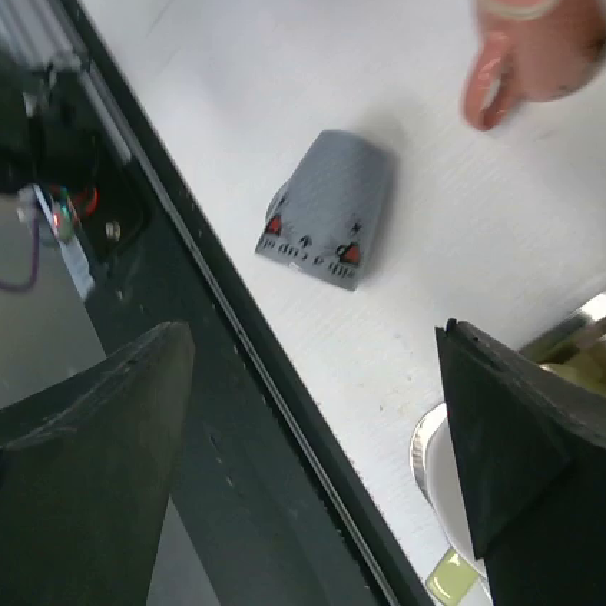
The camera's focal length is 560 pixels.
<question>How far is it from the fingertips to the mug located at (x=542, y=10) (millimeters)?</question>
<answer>191 millimeters</answer>
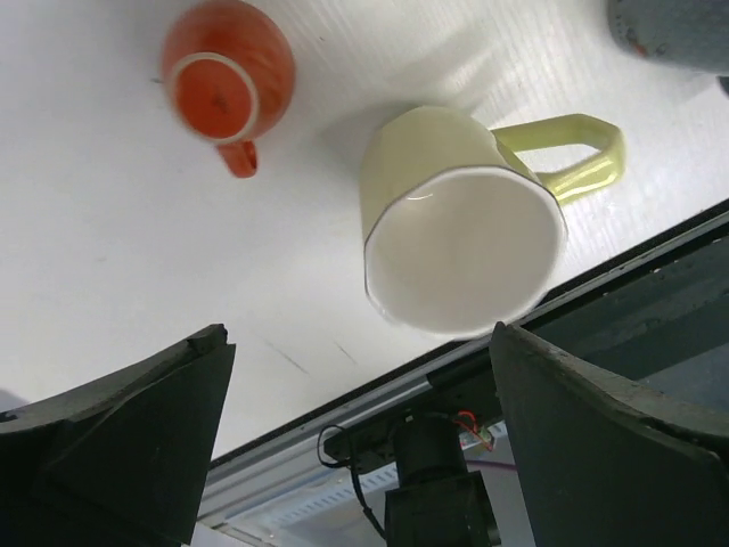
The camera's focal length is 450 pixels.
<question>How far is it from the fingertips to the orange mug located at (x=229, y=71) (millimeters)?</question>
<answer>124 millimeters</answer>
